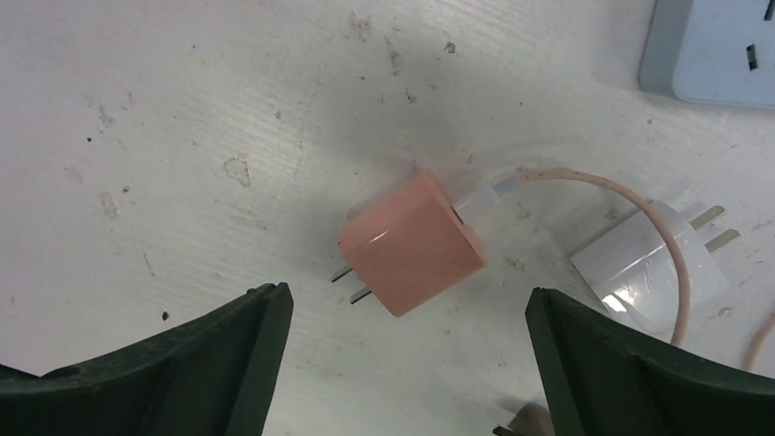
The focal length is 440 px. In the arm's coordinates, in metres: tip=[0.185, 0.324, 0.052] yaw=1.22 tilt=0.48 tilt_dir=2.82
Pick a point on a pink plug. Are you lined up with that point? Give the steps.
Pink plug: at (411, 241)
Where the gripper would land: (409, 272)
Error right in the picture ~ 0.001 m
Error up in the picture ~ 0.013 m
Picture right, in the arm's axes = (cos(yaw), sin(yaw)) = (cos(1.22), sin(1.22)) = (0.344, 0.939)
Picture up, in the arm's axes = (-sin(yaw), cos(yaw)) = (-0.939, 0.344)
Move = error right * picture right + error up * picture up = 0.001 * (0.344, 0.939) + 0.013 * (-0.939, 0.344) = (-0.012, 0.005) m
Target = tip + move = (0.185, 0.324) + (-0.012, 0.005) = (0.173, 0.329) m
Length of the move = sqrt((-0.012)**2 + 0.005**2) = 0.013 m
Lined up (within 0.02 m)? 0.013 < 0.02, so yes
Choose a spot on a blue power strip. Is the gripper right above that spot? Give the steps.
Blue power strip: at (748, 50)
Where the gripper would land: (409, 272)
Error right in the picture ~ 0.105 m
Error up in the picture ~ 0.078 m
Picture right, in the arm's axes = (cos(yaw), sin(yaw)) = (cos(1.22), sin(1.22)) = (0.344, 0.939)
Picture up, in the arm's axes = (-sin(yaw), cos(yaw)) = (-0.939, 0.344)
Move = error right * picture right + error up * picture up = 0.105 * (0.344, 0.939) + 0.078 * (-0.939, 0.344) = (-0.037, 0.125) m
Target = tip + move = (0.185, 0.324) + (-0.037, 0.125) = (0.148, 0.449) m
Length of the move = sqrt((-0.037)**2 + 0.125**2) = 0.130 m
Lined up (within 0.02 m)? 0.130 >= 0.02, so no
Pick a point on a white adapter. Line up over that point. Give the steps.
White adapter: at (637, 271)
Where the gripper would land: (409, 272)
Error right in the picture ~ 0.087 m
Error up in the picture ~ 0.001 m
Picture right, in the arm's axes = (cos(yaw), sin(yaw)) = (cos(1.22), sin(1.22)) = (0.344, 0.939)
Picture up, in the arm's axes = (-sin(yaw), cos(yaw)) = (-0.939, 0.344)
Move = error right * picture right + error up * picture up = 0.087 * (0.344, 0.939) + 0.001 * (-0.939, 0.344) = (0.029, 0.082) m
Target = tip + move = (0.185, 0.324) + (0.029, 0.082) = (0.214, 0.406) m
Length of the move = sqrt(0.029**2 + 0.082**2) = 0.087 m
Lined up before the move (within 0.02 m)? 0.087 >= 0.02, so no
